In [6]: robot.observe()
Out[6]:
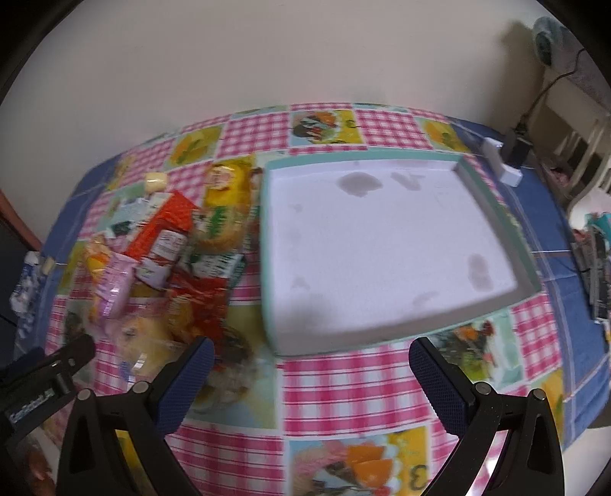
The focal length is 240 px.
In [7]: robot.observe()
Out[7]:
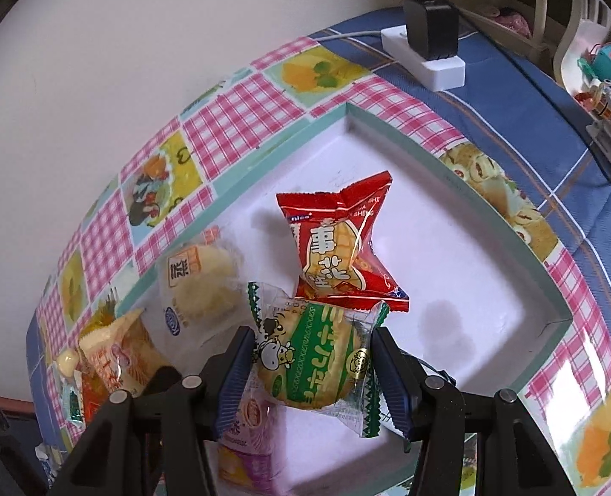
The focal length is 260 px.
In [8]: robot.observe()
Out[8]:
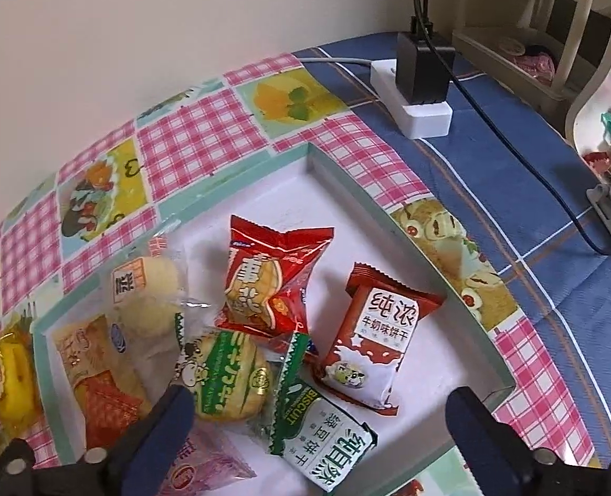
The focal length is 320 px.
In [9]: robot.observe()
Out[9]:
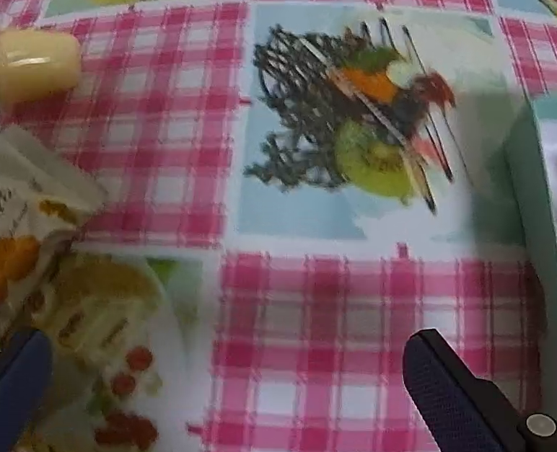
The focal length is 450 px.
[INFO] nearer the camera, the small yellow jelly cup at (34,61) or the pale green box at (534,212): the pale green box
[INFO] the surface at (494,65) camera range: 17.7cm
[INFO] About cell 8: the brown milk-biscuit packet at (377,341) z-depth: 17.1cm
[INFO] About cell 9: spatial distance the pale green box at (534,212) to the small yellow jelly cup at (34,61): 20.4cm
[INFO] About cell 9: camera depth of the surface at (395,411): 13.2cm
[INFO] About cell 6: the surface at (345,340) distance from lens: 19.3cm
